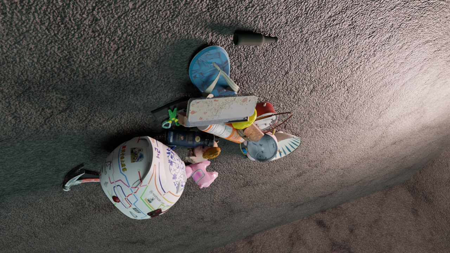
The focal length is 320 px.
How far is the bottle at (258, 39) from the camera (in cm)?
82.4
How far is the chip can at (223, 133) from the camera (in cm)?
110.7
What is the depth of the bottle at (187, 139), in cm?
105.6
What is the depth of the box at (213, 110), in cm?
94.5
